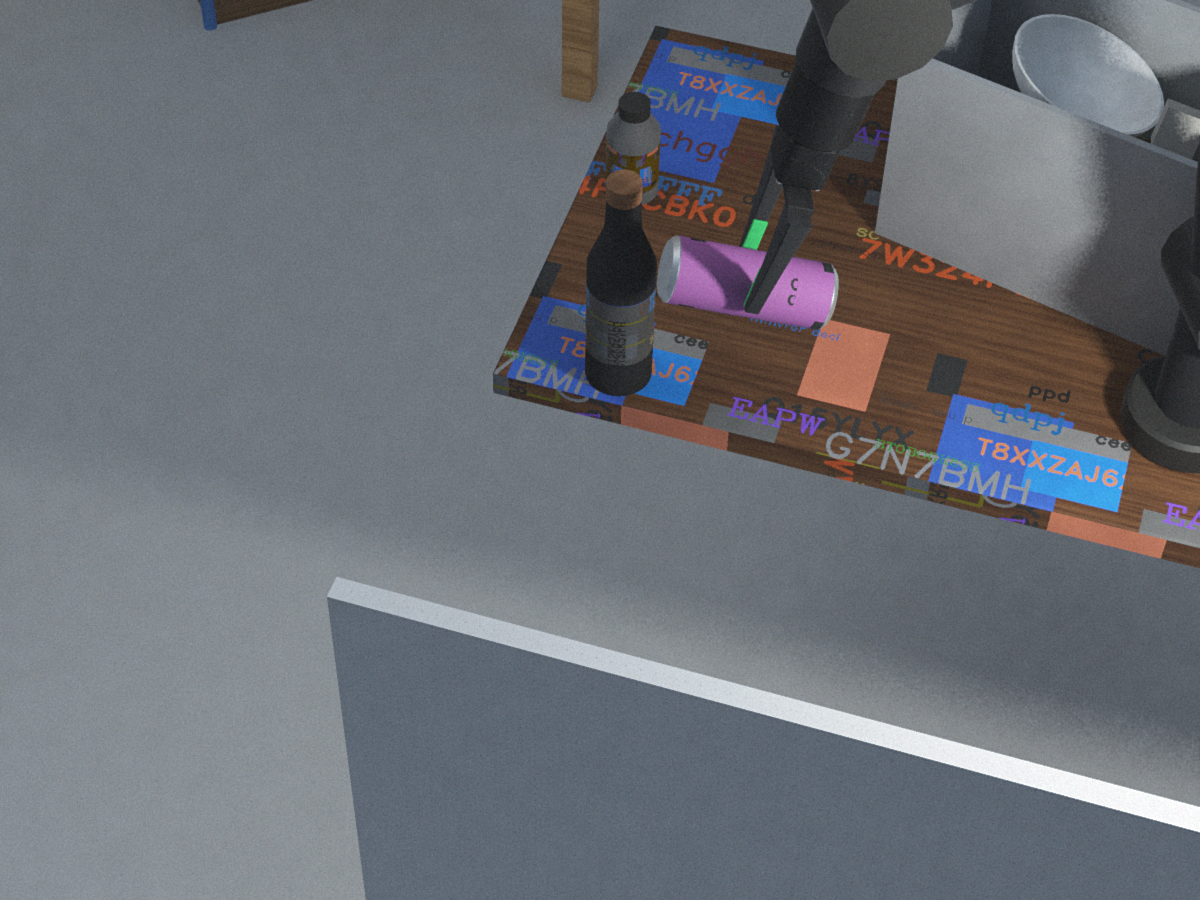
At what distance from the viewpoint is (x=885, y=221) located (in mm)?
2147

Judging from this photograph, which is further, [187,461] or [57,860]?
[187,461]

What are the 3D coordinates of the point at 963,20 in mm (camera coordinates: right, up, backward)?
(334, 395, -2096)

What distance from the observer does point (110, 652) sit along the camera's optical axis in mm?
2889

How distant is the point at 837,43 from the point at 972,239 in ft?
1.915

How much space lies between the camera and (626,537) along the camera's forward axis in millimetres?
3020

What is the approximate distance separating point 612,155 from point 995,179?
0.360 meters

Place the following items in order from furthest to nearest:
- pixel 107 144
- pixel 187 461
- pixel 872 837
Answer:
pixel 107 144 → pixel 187 461 → pixel 872 837

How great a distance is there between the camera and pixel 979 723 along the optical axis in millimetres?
2840

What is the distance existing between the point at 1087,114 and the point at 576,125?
1561 millimetres

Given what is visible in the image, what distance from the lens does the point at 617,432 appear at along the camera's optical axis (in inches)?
123.54

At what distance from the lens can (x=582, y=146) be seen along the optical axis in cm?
351.0

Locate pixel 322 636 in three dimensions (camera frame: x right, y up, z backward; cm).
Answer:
(-35.4, -23.8, -291.0)

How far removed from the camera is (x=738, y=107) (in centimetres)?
227.7

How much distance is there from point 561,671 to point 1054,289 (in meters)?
0.655

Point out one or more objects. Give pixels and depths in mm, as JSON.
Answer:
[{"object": "can", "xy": [734, 278], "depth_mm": 1752}]

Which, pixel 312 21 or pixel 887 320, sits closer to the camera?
pixel 887 320

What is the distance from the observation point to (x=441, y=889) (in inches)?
80.50
